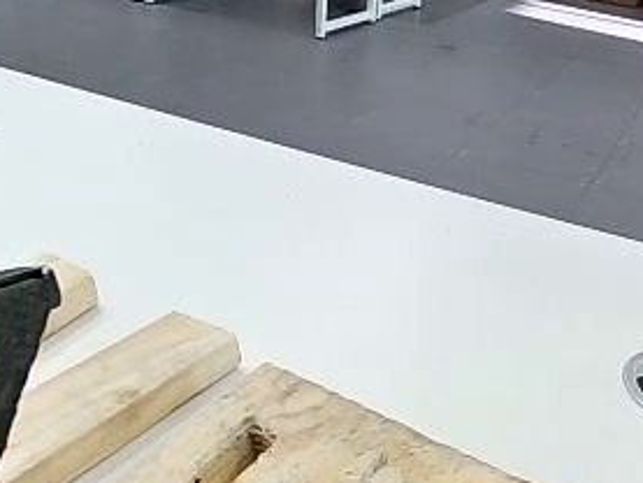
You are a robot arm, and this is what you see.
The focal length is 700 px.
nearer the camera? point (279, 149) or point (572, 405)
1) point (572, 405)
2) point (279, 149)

1)

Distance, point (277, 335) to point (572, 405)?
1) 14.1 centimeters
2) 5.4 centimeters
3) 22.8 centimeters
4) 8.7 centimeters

1)

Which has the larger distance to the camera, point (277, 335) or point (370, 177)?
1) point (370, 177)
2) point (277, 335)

1)

